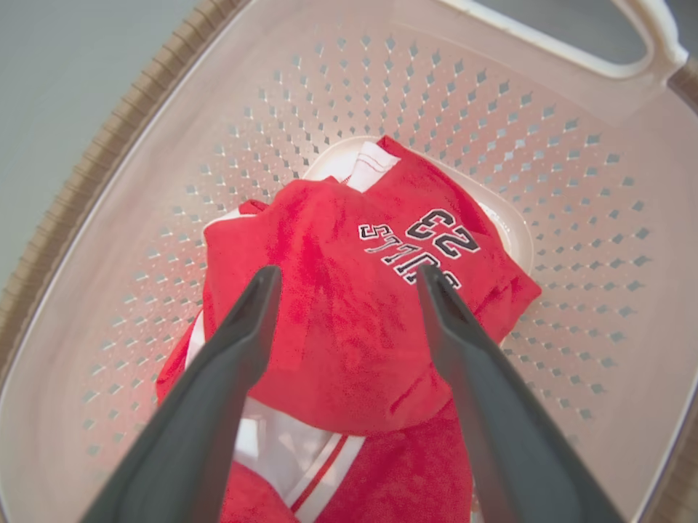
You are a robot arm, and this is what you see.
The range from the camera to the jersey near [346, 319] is 16.4 centimetres.
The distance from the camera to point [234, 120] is 19.3 centimetres.
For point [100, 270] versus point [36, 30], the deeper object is point [36, 30].
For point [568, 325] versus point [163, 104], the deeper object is point [568, 325].
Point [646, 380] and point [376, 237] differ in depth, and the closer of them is point [646, 380].
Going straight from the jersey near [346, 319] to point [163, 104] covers 12.5 centimetres.
